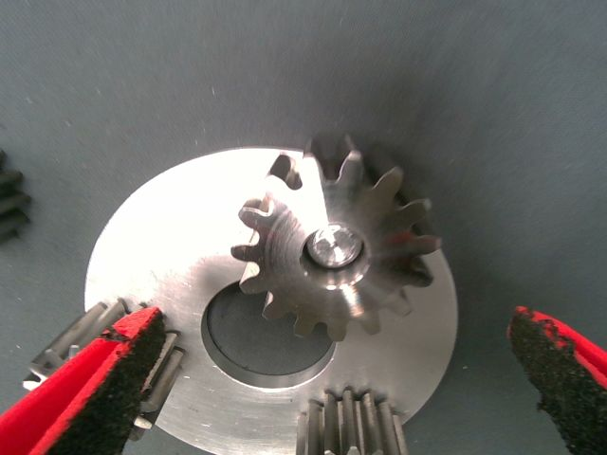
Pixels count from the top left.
**Question:** How far does the spot at pixel (491, 152) sit from the larger gear at pixel (334, 248)? Reply in plain English.
**Answer:** The straight-line distance between the larger gear at pixel (334, 248) and the spot at pixel (491, 152) is 66 mm.

**Question:** Need the closer of the spot at pixel (544, 237) and the larger gear at pixel (334, 248) to the camera. Reply in plain English.
**Answer:** Of the spot at pixel (544, 237) and the larger gear at pixel (334, 248), the lower depth value goes to the larger gear at pixel (334, 248).

**Question:** please estimate depth for the spot at pixel (156, 376)
Reply in plain English.
**Answer:** The camera is separated from the spot at pixel (156, 376) by 127 mm.

**Question:** Any idea how far the spot at pixel (156, 376) is from the spot at pixel (544, 237)? Reply in plain English.
**Answer:** The distance from the spot at pixel (156, 376) to the spot at pixel (544, 237) is 147 mm.

**Question:** distance camera the spot at pixel (294, 251)
Reply in plain English.
**Answer:** The camera depth at the spot at pixel (294, 251) is 89 mm.

